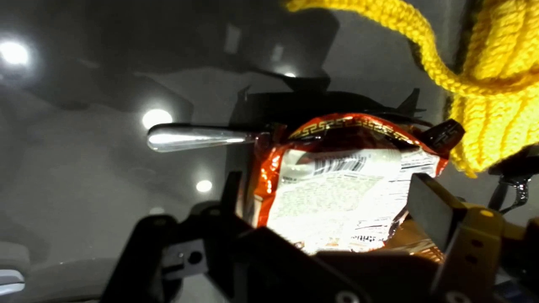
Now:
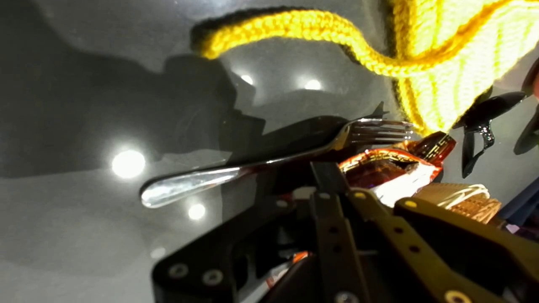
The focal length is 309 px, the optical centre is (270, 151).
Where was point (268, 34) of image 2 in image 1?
[349, 7]
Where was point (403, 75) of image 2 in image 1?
[461, 93]
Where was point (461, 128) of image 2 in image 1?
[497, 176]
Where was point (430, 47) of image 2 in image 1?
[497, 75]
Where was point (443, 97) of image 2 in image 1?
[492, 132]
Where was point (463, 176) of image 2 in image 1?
hidden
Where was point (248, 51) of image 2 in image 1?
[325, 18]
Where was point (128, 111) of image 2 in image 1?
[201, 35]
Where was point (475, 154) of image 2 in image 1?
[502, 208]
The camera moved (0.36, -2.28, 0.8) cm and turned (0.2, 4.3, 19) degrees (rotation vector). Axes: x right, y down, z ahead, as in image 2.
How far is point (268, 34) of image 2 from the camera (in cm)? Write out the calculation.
Match in image 1: (349, 7)
Lens distortion: small
With the camera's turn undone = (349, 7) rotated by (-0.2, -4.3, -19) degrees = (275, -4)
Shift in y = -4 - 34 = -38 px
Pixels from centre = -4 - 151 = -155 px
Depth = (focal length × move down - pixels from centre × move ahead) / shift = (309 × (-2.28) - (-155) × 0.8) / (-38) = (-704.52 - (-124)) / (-38) = -580.52 / (-38) = 15.3 cm
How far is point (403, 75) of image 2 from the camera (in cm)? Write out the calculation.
Match in image 1: (461, 93)
Lens distortion: small
With the camera's turn undone = (461, 93) rotated by (-0.2, -4.3, -19) degrees = (403, 43)
Shift in y = 43 - 75 = -32 px
Pixels from centre = 43 - 151 = -108 px
Depth = (focal length × move down - pixels from centre × move ahead) / shift = (309 × (-2.28) - (-108) × 0.8) / (-32) = (-704.52 - (-86.4)) / (-32) = -618.12 / (-32) = 19.3 cm
